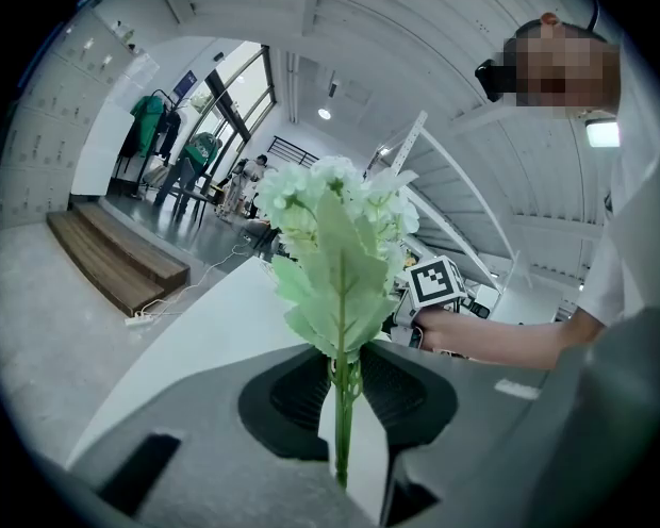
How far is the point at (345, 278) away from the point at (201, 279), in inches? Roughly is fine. 71 in.
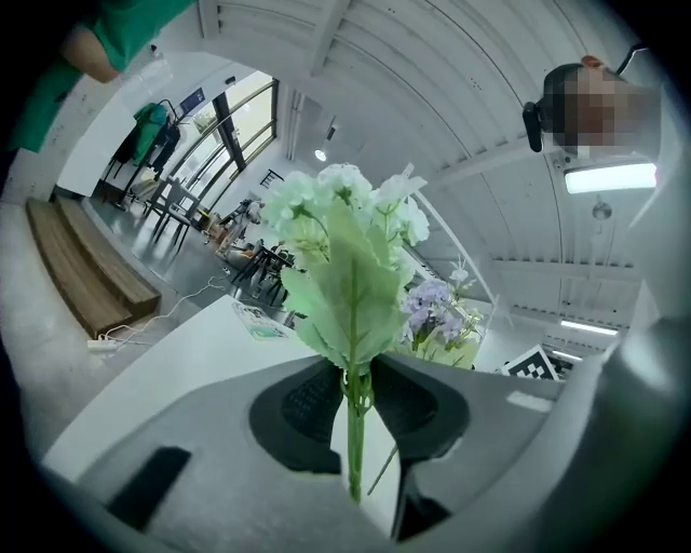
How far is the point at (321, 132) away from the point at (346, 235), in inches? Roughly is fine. 243 in.
